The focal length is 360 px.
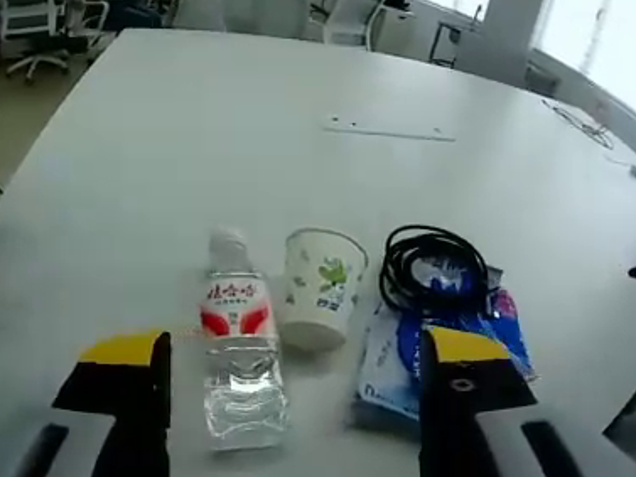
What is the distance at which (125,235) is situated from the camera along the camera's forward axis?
0.31 metres

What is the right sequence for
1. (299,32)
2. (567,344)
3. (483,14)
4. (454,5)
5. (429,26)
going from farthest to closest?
(429,26) > (454,5) > (483,14) > (299,32) > (567,344)

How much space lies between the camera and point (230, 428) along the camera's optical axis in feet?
0.69

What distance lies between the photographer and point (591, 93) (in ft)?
6.29

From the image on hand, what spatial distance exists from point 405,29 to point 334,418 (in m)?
3.75

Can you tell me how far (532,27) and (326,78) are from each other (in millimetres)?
2669

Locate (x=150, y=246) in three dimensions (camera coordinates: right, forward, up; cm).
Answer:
(-15.4, 30.7, -1.2)

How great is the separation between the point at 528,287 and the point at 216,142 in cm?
45.1

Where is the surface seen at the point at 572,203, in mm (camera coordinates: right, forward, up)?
(527, 597, 48)

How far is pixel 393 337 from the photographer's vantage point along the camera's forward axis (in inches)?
11.27

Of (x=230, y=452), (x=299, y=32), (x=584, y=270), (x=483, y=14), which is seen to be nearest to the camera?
(x=230, y=452)

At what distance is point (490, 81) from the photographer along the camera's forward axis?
1.26 m

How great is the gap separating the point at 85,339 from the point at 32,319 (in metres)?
0.05

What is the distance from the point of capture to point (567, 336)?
33.5 cm

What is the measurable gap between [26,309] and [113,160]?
0.743 ft

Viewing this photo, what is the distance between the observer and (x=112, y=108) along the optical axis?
0.47 meters

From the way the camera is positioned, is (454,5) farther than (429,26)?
No

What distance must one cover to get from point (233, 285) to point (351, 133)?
404mm

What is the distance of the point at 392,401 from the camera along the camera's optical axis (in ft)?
0.78

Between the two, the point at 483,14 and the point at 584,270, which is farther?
the point at 483,14

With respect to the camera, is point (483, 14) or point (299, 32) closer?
point (299, 32)

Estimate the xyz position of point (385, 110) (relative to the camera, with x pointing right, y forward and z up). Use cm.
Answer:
(14.1, 68.6, 25.8)

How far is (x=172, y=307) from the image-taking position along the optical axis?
0.27 meters
